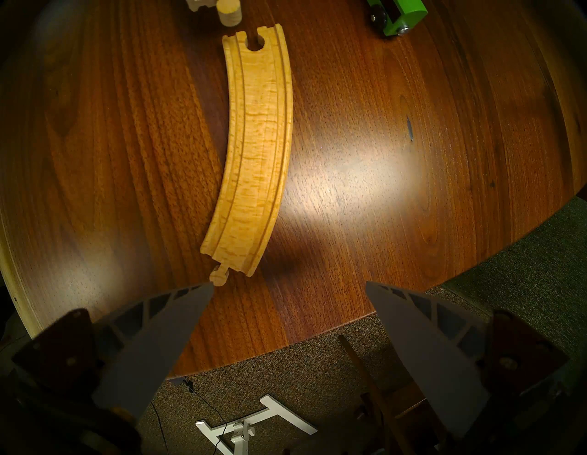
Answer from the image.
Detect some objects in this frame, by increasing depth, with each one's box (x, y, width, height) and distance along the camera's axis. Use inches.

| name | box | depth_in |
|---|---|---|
| light wooden toy piece | [200, 24, 93, 262] | 5.8 |
| white metal stand | [196, 394, 121, 61] | 41.7 |

